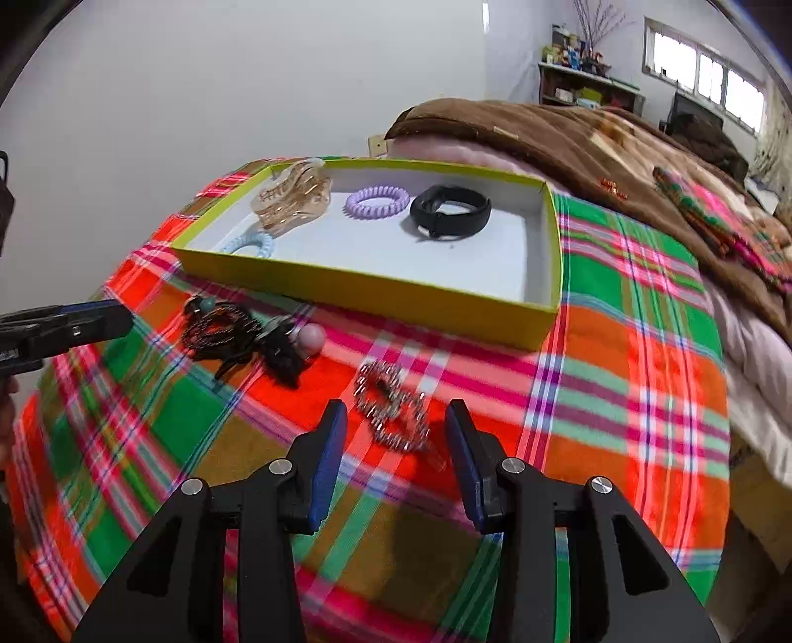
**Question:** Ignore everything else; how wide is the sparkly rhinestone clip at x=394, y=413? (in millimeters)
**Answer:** 26

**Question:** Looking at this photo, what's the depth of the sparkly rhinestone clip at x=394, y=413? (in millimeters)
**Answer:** 133

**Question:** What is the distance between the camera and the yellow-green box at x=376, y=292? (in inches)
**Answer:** 6.0

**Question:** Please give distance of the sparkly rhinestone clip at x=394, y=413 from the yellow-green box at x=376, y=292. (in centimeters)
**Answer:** 6.0

